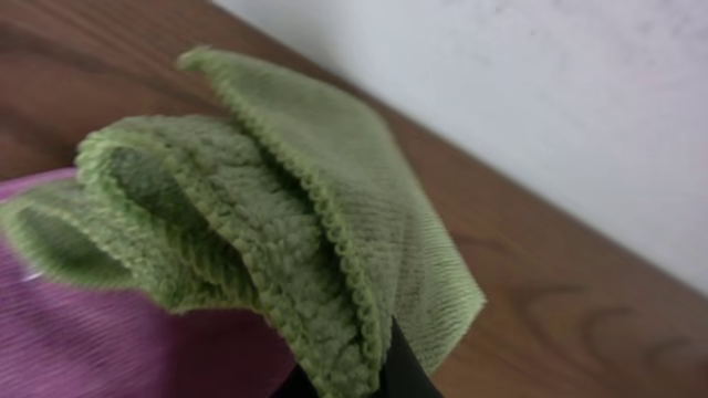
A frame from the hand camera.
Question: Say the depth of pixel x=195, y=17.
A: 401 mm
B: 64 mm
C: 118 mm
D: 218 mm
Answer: D

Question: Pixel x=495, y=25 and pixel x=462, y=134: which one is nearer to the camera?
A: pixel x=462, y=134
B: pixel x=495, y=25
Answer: B

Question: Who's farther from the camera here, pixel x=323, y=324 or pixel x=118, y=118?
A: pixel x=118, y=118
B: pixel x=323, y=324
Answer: A

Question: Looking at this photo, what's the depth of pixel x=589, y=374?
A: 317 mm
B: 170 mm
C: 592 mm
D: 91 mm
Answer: A

